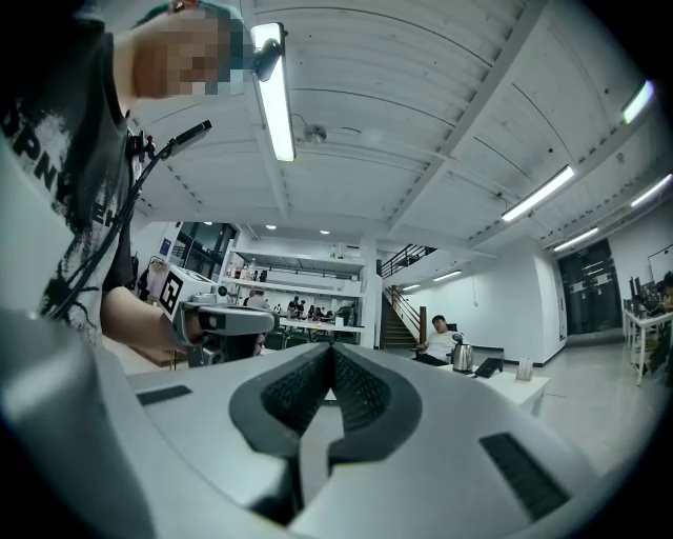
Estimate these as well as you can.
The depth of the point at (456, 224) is 2.588 metres.
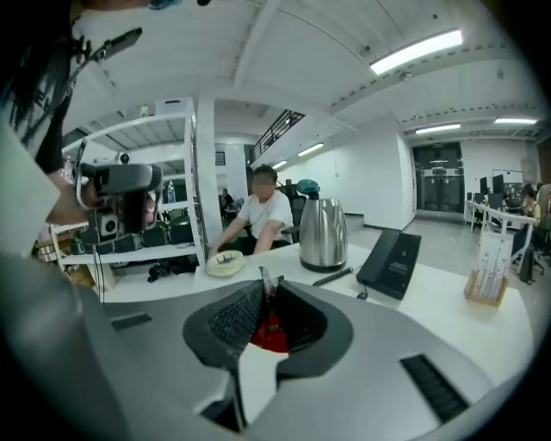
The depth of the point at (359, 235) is 2.777 metres.
